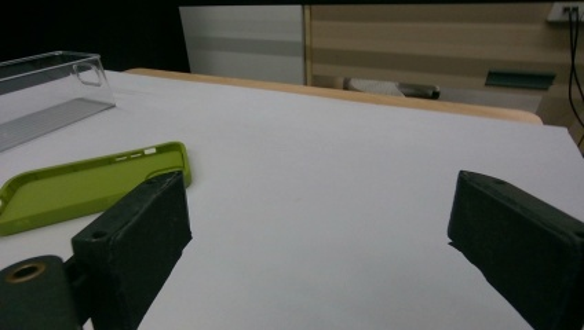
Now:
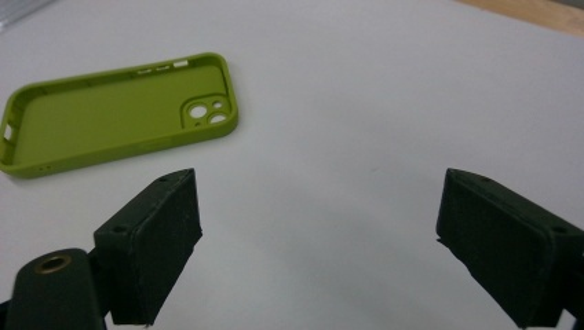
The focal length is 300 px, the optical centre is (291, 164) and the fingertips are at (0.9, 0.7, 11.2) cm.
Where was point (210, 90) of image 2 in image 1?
[170, 164]
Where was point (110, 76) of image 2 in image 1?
[93, 162]
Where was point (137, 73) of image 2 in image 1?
[114, 159]
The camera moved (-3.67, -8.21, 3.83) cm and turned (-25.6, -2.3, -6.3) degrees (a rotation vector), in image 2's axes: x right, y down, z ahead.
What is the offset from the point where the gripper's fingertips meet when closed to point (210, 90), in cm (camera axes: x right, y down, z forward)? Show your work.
In image 1: (170, 164)
Lens distortion: small
Corrected for the turn = (170, 164) rotated by (25.6, 2.3, 6.3) degrees = (179, 7)
Shift in y = 7 - 90 = -83 px
Pixels from centre = 7 - 164 = -157 px
Depth = (focal length * move down - pixels from centre * move ahead) / shift = (300 * (-8.21) - (-157) * 3.83) / (-83) = (-2463 - (-601.31)) / (-83) = -1861.69 / (-83) = 22.4 cm
Right of the camera = (x - centre x) * depth / focal length = (210 - 291) * 22.4 / 300 = -6.0 cm
Down from the camera = (y - centre y) * depth / focal length = (90 - 164) * 22.4 / 300 = -5.5 cm
From the fingertips = (right, down, depth) - fingertips = (-6.0, -5.5, 22.4) - (0.9, 0.7, 11.2) = (-6.9, -6.2, 11.2) cm
Between the fingers? no
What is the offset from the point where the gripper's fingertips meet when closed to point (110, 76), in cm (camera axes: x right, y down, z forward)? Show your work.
In image 1: (93, 162)
Lens distortion: small
Corrected for the turn = (93, 162) rotated by (25.6, 2.3, 6.3) degrees = (95, -5)
Shift in y = -5 - 76 = -81 px
Pixels from centre = -5 - 164 = -169 px
Depth = (focal length * move down - pixels from centre * move ahead) / shift = (300 * (-8.21) - (-169) * 3.83) / (-81) = (-2463 - (-647.27)) / (-81) = -1815.73 / (-81) = 22.4 cm
Right of the camera = (x - centre x) * depth / focal length = (110 - 291) * 22.4 / 300 = -13.5 cm
Down from the camera = (y - centre y) * depth / focal length = (76 - 164) * 22.4 / 300 = -6.6 cm
From the fingertips = (right, down, depth) - fingertips = (-13.5, -6.6, 22.4) - (0.9, 0.7, 11.2) = (-14.4, -7.3, 11.2) cm
Between the fingers? no
